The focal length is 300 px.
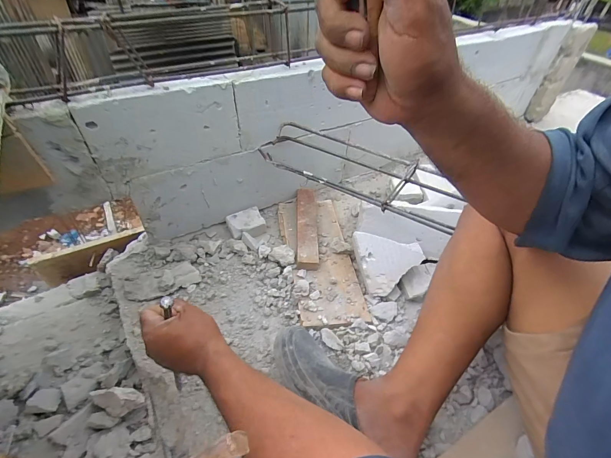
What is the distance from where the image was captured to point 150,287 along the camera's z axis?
0.68m

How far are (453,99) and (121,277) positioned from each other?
76.8cm

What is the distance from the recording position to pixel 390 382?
0.45 m

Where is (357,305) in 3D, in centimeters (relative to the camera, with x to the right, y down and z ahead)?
(11.2, 16.6, 65.8)

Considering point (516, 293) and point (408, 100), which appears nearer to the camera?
point (408, 100)

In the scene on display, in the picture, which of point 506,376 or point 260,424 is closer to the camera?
point 260,424

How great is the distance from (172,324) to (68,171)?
1.362 feet

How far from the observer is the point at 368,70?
0.755ft

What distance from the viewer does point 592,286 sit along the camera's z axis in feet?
1.37

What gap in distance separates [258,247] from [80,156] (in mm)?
408

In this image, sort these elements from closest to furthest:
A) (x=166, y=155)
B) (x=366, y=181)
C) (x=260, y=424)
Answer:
1. (x=260, y=424)
2. (x=166, y=155)
3. (x=366, y=181)

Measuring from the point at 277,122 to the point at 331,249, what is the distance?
344 millimetres

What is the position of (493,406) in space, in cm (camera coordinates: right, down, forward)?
(32.7, 30.9, 52.9)

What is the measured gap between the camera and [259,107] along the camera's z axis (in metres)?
0.71

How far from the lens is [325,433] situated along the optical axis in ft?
0.88

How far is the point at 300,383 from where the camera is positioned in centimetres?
48.1

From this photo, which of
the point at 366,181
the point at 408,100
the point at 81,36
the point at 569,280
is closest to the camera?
the point at 408,100

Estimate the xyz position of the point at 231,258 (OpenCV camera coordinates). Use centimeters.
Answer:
(-19.0, 7.5, 77.9)

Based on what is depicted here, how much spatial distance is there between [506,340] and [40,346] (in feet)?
3.01

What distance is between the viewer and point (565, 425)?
290 mm

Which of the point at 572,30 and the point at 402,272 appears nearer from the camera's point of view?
the point at 402,272

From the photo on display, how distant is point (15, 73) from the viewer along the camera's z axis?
0.55 metres

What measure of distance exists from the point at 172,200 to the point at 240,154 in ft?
0.66
